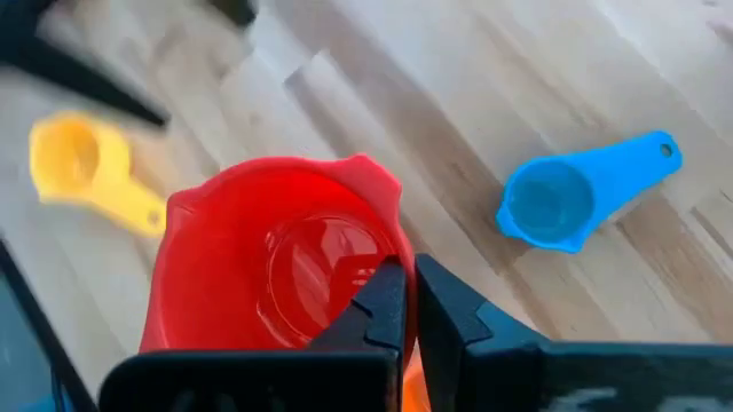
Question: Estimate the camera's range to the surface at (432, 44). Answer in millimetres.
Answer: 294 millimetres

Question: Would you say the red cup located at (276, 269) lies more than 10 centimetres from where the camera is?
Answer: Yes

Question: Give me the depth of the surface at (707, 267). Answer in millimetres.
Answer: 254 millimetres

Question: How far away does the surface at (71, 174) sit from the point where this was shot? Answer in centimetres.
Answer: 32.5 centimetres

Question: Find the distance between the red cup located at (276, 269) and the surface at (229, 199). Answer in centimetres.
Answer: 3.4 centimetres

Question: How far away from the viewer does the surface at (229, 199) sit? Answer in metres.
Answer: 0.119 metres

